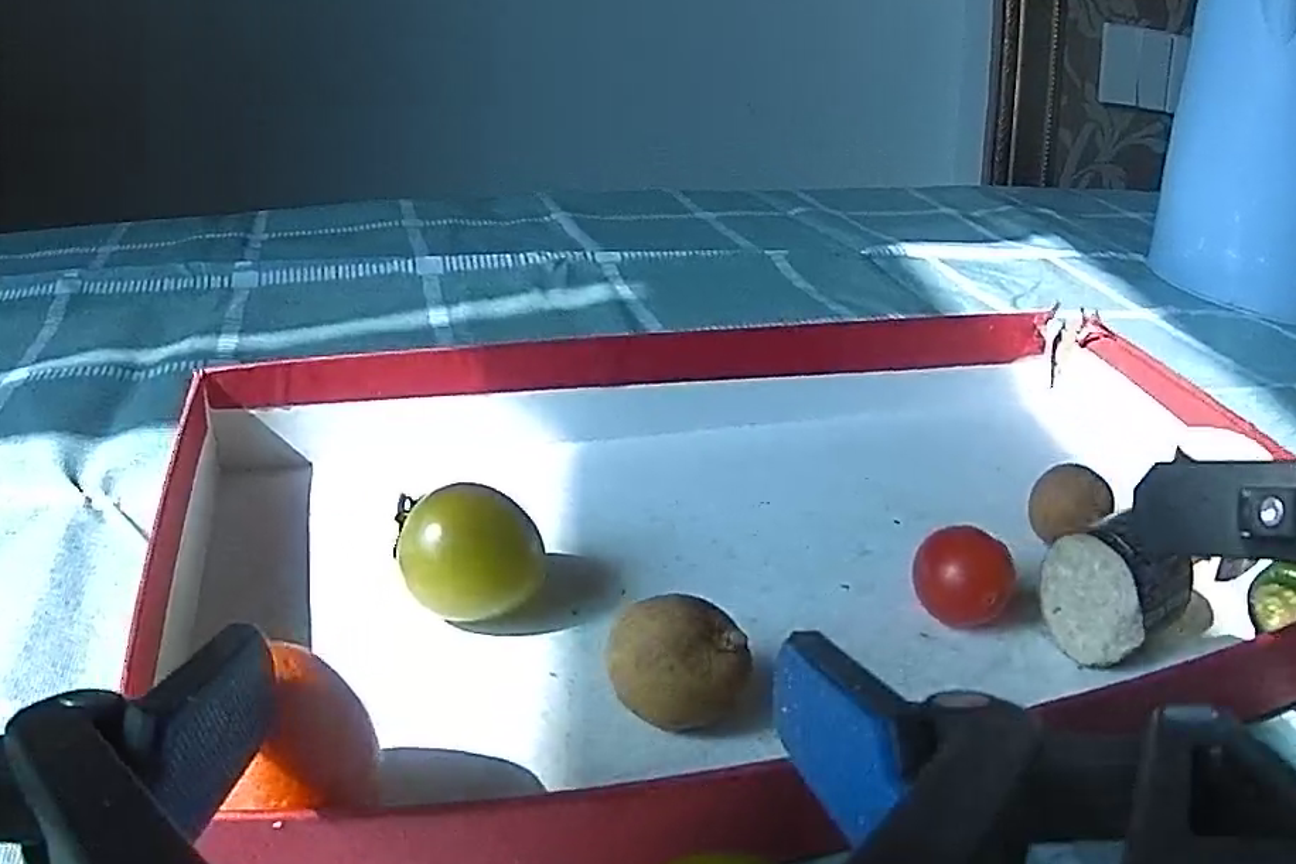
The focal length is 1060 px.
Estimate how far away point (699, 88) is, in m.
1.144
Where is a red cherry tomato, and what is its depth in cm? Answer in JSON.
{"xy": [965, 576], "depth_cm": 24.4}
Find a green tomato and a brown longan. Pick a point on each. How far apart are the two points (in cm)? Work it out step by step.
Green tomato: pixel (470, 552), depth ≈ 24.2 cm
Brown longan: pixel (681, 662), depth ≈ 21.2 cm
Difference across the image ≈ 4.9 cm
Depth difference = 24.2 - 21.2 = 3.0 cm
Distance = √(difference across the image² + depth difference²) = √(4.9² + 3.0²) = 5.7 cm
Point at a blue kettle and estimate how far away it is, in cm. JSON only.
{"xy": [1269, 118], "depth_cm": 47.2}
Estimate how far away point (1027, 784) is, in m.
0.081
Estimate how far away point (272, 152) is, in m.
1.213
